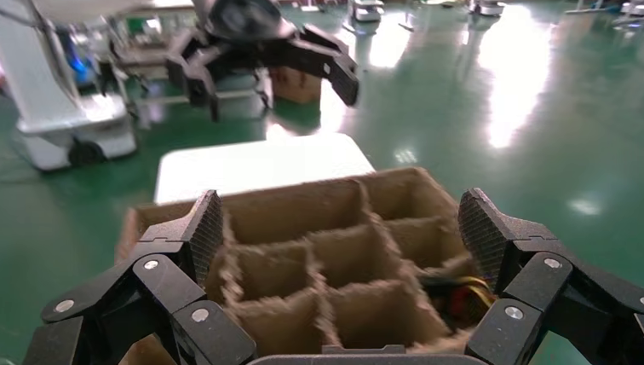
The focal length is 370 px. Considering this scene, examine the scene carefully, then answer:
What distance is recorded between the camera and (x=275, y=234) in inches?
21.19

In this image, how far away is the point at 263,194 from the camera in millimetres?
505

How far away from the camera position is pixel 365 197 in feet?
1.695

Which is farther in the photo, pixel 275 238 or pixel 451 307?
pixel 275 238

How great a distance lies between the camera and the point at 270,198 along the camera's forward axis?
0.510 m

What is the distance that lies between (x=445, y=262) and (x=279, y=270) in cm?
21.6

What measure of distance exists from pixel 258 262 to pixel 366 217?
0.502ft

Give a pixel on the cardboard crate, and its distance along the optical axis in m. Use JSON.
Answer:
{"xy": [290, 207], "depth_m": 0.525}

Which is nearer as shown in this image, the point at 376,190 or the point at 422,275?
the point at 422,275

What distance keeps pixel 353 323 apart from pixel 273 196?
196mm

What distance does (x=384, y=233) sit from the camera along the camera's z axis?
0.453 m

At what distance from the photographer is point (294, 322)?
0.387m

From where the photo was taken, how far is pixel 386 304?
0.412m

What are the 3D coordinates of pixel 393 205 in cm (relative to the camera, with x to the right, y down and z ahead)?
(10.7, 3.5, 55.9)

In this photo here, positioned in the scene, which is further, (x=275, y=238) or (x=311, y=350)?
(x=275, y=238)

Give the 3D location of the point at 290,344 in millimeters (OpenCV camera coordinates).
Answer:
(-34, 175, 400)

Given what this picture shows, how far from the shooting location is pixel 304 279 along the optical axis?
466 millimetres

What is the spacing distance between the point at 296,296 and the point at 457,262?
0.194 metres
